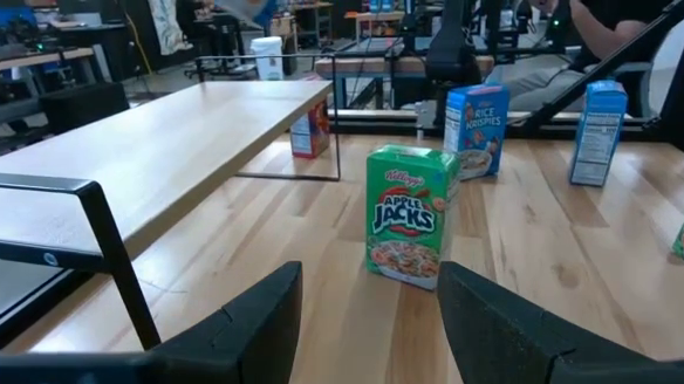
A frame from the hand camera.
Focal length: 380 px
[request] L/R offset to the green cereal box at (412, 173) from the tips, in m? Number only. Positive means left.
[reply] -0.047
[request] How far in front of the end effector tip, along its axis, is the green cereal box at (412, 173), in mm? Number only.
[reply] 203
